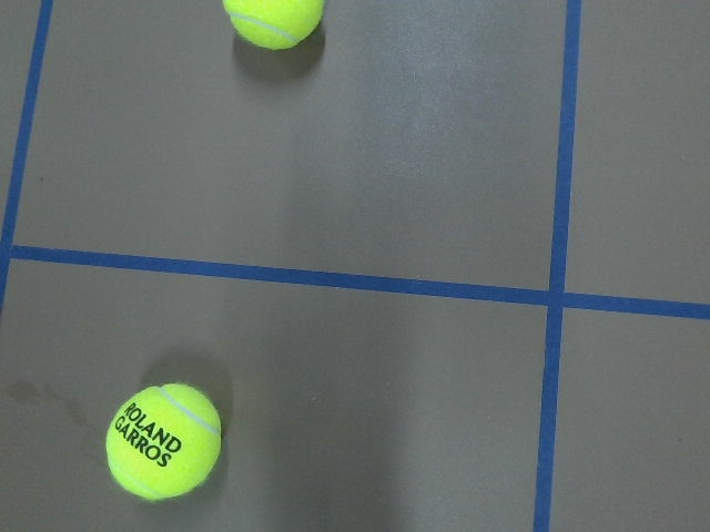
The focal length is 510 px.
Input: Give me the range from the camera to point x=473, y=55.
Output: Close to 367 millimetres.
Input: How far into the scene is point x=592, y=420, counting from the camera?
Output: I'd say 337 millimetres.
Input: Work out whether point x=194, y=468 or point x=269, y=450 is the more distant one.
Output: Point x=269, y=450, by depth.
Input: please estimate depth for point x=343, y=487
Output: 348 millimetres or so.
